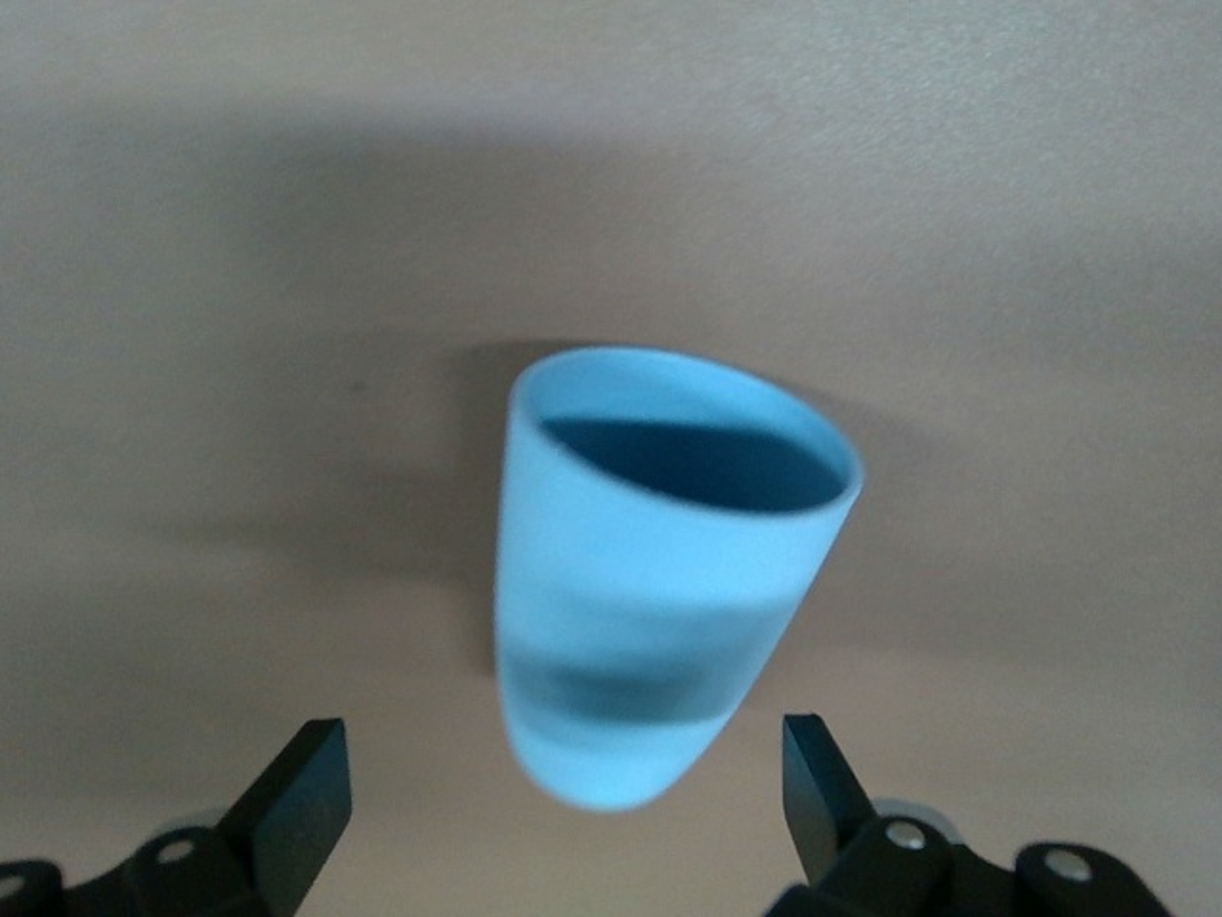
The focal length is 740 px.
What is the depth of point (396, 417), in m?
0.21
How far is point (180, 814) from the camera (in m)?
0.28
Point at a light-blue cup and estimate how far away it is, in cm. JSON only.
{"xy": [652, 621], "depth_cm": 16.4}
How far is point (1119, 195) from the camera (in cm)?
17.7
